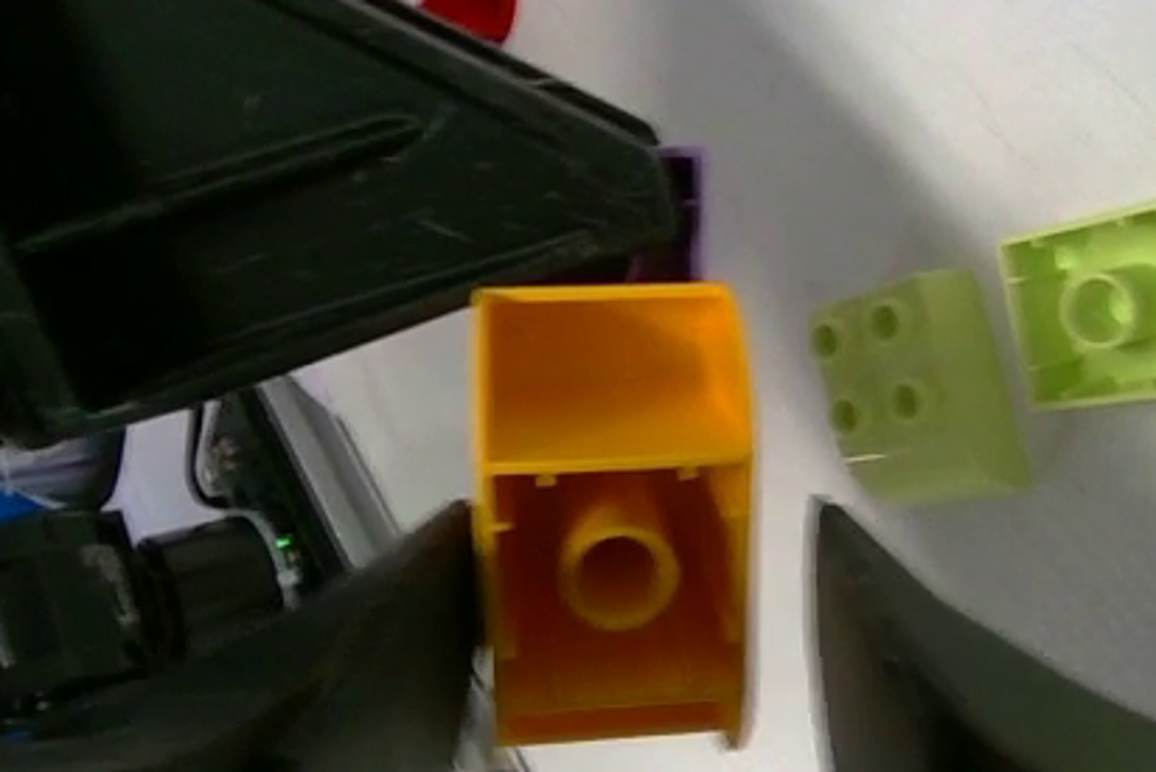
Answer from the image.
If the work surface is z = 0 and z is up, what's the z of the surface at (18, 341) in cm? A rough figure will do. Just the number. 17
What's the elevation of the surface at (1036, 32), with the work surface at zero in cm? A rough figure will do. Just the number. 0
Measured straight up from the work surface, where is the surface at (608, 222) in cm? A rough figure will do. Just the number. 10
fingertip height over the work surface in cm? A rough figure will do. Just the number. 10
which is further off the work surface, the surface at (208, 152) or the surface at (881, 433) surface at (208, 152)
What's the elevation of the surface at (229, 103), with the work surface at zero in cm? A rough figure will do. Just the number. 14
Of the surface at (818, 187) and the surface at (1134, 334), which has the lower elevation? surface at (818, 187)
